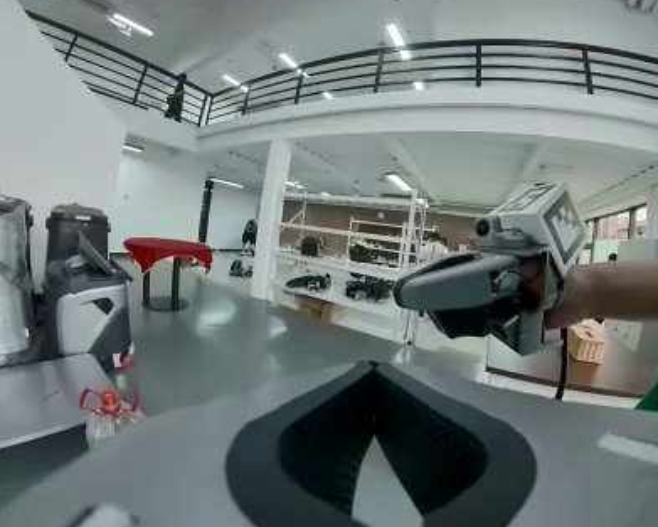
Q: By how much does the camera's distance to pixel 159,226 exceed its distance to pixel 504,63? I need it in m.
A: 3.53
Q: What is the depth value of pixel 249,145? I need it in m.
A: 4.00
Q: Looking at this photo, what's the depth of pixel 517,29? I need it in m.
A: 1.82
Q: Need depth of pixel 192,186 from the camera. I need it in m.
A: 6.06
